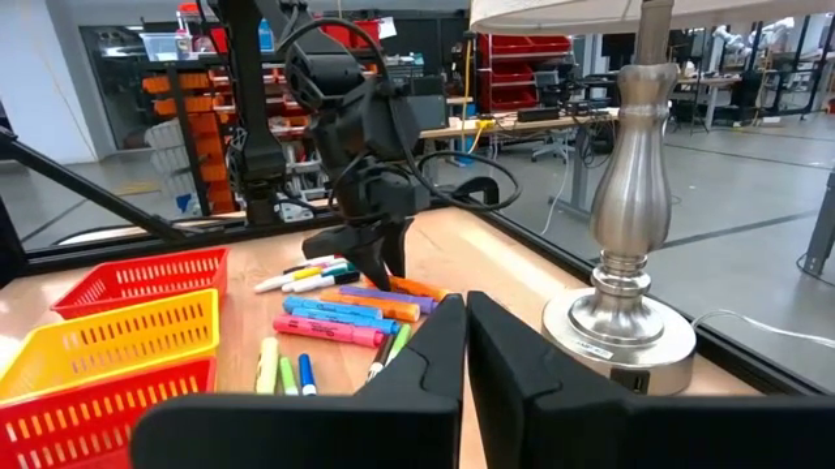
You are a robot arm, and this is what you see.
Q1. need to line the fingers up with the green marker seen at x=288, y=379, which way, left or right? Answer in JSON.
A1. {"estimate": "left"}

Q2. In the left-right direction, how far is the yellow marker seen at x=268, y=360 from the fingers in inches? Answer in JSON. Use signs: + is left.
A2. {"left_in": 5.9}

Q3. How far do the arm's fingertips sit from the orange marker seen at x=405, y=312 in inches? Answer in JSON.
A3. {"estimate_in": 13.6}

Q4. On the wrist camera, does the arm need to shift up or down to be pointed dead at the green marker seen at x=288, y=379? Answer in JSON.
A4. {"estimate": "down"}

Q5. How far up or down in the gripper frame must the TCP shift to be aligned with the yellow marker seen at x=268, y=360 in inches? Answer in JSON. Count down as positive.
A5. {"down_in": 7.2}

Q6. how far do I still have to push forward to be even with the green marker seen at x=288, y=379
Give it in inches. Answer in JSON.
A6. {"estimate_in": 7.9}

